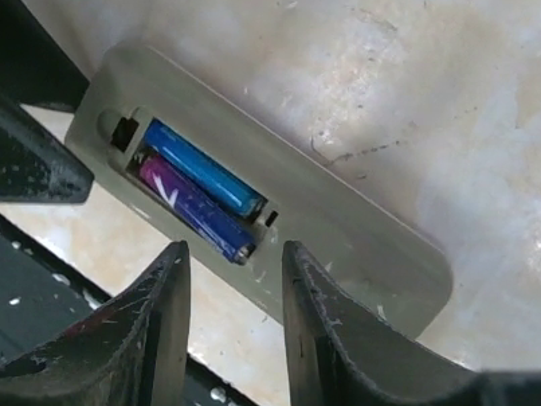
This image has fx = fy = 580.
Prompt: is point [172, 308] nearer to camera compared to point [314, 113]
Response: yes

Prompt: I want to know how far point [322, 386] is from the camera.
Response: 7.6 cm

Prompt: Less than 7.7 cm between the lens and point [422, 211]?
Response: no

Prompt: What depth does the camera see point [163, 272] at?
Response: 11.6 cm

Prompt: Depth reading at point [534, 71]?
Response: 16.6 cm

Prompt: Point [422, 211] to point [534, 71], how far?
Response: 5.2 cm

